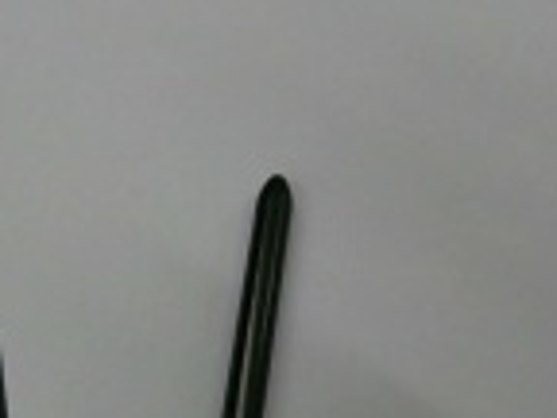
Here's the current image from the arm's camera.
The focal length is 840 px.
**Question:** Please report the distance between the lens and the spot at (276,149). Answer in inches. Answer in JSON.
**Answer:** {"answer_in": 7.3}

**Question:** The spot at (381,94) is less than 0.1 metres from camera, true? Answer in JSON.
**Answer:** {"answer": false}

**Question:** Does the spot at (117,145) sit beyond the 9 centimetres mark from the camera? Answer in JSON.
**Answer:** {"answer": true}

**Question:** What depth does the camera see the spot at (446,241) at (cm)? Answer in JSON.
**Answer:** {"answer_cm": 17.2}

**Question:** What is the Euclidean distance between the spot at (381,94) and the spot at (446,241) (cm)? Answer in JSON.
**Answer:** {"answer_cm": 3.9}

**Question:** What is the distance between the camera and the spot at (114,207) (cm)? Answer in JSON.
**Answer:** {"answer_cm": 17.7}

